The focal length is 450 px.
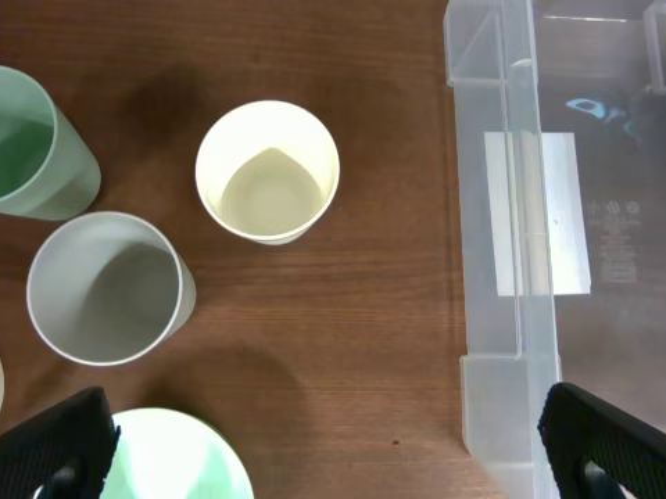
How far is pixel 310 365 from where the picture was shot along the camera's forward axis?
310mm

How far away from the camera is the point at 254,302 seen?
1.027 ft

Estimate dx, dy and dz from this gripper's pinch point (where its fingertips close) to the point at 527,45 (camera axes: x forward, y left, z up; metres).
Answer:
(0.096, -0.084, 0.121)

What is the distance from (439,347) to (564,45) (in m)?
0.262

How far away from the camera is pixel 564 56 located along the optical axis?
35.9 cm

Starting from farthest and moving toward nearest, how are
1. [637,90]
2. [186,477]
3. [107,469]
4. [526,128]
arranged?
[637,90], [186,477], [526,128], [107,469]

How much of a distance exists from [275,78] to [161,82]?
0.084 metres

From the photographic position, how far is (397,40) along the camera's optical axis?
35.4cm

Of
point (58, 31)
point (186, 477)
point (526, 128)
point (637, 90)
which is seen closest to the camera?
point (526, 128)

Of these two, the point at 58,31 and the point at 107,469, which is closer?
the point at 107,469

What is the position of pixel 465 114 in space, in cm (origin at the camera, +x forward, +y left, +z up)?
(33.4, -9.8, 10.0)

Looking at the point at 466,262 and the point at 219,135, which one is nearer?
the point at 219,135

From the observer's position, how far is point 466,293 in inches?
12.81

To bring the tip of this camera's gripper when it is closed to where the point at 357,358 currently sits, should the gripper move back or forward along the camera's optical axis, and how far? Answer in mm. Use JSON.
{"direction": "forward", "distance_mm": 218}

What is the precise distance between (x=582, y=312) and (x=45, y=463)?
346mm

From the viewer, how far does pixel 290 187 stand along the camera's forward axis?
1.055ft

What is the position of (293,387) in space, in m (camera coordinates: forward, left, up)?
(0.306, 0.027, -0.094)

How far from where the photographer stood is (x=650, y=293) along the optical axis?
0.337m

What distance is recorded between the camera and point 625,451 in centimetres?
7.0

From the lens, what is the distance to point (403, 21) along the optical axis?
0.357 meters

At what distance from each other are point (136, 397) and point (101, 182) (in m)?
0.151

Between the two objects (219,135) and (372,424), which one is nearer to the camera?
(219,135)

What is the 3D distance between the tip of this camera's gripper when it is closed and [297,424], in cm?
22.5

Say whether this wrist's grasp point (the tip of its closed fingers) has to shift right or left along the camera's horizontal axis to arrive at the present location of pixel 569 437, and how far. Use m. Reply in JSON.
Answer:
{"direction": "right", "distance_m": 0.047}

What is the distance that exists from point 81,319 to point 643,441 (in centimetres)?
27.2

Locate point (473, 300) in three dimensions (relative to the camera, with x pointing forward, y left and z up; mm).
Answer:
(320, -100, -36)

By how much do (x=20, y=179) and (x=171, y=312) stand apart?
0.457 ft
